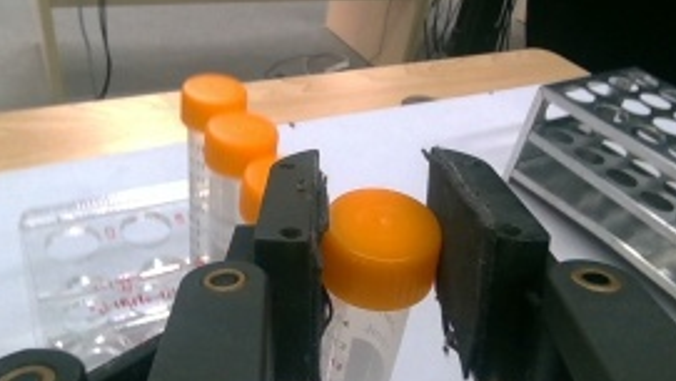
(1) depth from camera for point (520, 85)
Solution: about 562 mm
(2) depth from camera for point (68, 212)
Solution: about 188 mm
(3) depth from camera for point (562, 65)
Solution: about 624 mm
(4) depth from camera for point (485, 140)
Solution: about 419 mm
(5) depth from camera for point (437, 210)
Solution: about 104 mm
